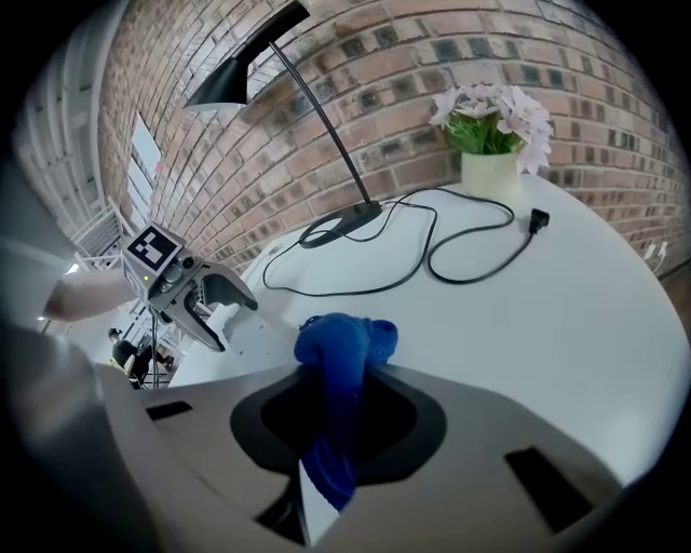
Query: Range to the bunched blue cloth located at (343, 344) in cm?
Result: 8.9 centimetres.
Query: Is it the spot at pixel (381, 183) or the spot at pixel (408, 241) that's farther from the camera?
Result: The spot at pixel (381, 183).
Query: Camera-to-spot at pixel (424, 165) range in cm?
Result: 30.0 centimetres.
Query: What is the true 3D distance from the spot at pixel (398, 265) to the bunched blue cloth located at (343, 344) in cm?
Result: 14.0 centimetres.
